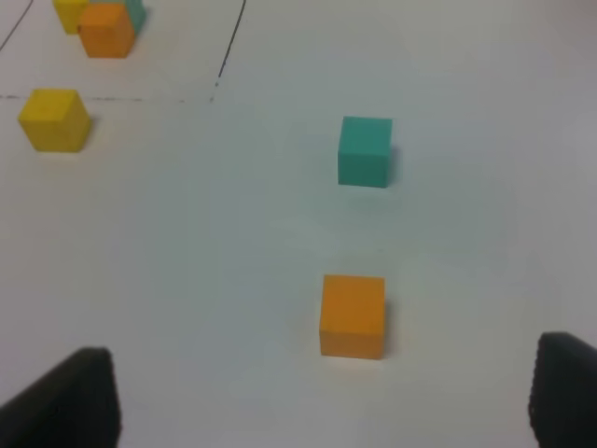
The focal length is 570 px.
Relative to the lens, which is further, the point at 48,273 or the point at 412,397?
the point at 48,273

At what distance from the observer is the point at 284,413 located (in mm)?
354

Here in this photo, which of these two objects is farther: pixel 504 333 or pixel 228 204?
pixel 228 204

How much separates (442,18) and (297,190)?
287 millimetres

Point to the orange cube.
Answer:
[353, 315]

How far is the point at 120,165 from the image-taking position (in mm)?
489

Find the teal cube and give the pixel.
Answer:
[365,151]

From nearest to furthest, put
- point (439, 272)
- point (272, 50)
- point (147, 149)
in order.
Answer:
point (439, 272), point (147, 149), point (272, 50)

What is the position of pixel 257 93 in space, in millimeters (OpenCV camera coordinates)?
(-41, -125, 543)

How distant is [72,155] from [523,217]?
0.379 metres

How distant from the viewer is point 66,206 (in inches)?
18.16

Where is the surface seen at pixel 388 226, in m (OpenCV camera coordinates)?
(0.068, 0.001, 0.442)

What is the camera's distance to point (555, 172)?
0.473 m

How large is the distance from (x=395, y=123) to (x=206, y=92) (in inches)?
7.15

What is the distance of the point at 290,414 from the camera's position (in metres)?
0.354

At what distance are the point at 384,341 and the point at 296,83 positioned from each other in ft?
0.917

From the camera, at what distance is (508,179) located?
469 millimetres

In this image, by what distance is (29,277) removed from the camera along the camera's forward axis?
0.420 metres

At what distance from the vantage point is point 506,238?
43.2cm
